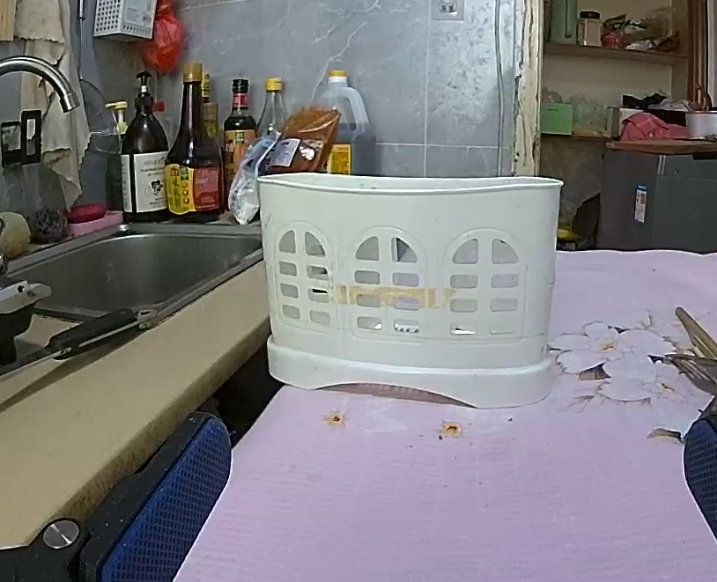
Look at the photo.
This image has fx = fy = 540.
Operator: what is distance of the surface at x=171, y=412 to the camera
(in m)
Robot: 0.300 metres
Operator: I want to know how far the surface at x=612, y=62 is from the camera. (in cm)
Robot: 194.6 centimetres
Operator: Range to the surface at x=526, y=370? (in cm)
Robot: 30.0 centimetres
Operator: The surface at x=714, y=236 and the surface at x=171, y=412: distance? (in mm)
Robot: 1369 millimetres
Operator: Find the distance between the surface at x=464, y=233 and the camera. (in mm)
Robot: 282 millimetres
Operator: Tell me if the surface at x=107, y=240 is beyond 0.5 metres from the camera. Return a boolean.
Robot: true
